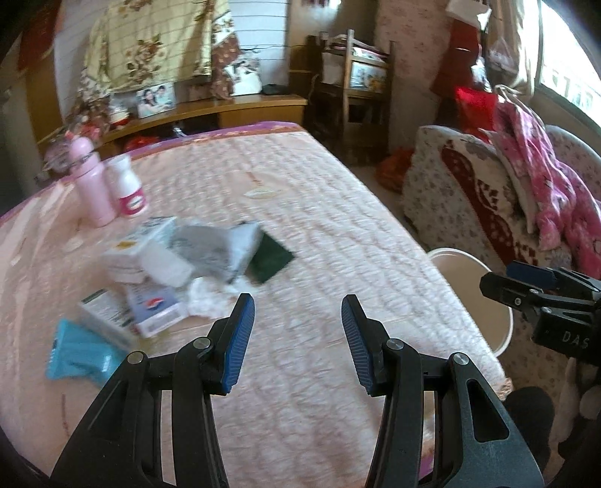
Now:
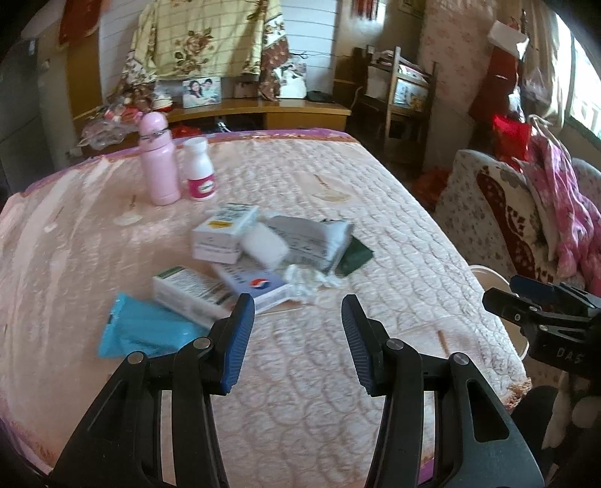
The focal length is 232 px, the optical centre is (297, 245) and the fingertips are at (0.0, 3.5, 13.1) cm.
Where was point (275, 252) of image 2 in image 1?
[167, 269]
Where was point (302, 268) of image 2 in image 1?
[208, 280]
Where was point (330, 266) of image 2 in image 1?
[235, 276]
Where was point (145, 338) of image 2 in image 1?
[80, 360]
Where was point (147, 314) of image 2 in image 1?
[82, 337]
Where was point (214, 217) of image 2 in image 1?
[126, 237]
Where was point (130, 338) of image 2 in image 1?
[70, 361]
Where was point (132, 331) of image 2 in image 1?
[71, 354]
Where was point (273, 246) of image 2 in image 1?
[163, 263]
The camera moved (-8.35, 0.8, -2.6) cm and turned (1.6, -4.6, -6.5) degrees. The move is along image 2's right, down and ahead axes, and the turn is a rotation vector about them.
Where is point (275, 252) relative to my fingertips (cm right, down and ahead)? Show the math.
In image 1: (167, 269)
Lens distortion: too large to triangulate
Depth by eye ≈ 21.8 cm
Right of the camera = (x − centre x) × depth / focal length = (275 − 297) × 21.8 / 232 = -2.1 cm
Down from the camera = (y − centre y) × depth / focal length = (252 − 245) × 21.8 / 232 = 0.7 cm
Offset = (right, down, depth) − fingertips = (-2.1, 0.7, 21.8) − (0.0, 3.5, 13.1) = (-2.1, -2.8, 8.7) cm
Would closing now pinch that exact spot? no
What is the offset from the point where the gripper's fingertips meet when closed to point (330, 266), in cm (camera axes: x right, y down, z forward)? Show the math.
In image 1: (235, 276)
Lens distortion: small
Corrected for the turn = (235, 276) rotated by (-1.6, 4.6, 6.5) degrees = (251, 276)
Parallax in x = 251 − 330 = -79 px
Pixels from centre = 251 − 297 = -46 px
Depth = (focal length × move right − pixels from centre × move ahead) / parallax = (232 × (-8.35) − (-46) × (-2.6)) / (-79) = (-1937.2 − 119.6) / (-79) = -2056.8 / (-79) = 26.0 cm
Right of the camera = (x − centre x) × depth / focal length = (330 − 297) × 26.0 / 232 = 3.7 cm
Down from the camera = (y − centre y) × depth / focal length = (266 − 245) × 26.0 / 232 = 2.4 cm
Offset = (right, down, depth) − fingertips = (3.7, 2.4, 26.0) − (0.0, 3.5, 13.1) = (3.7, -1.1, 12.9) cm
Would closing now pinch that exact spot? no
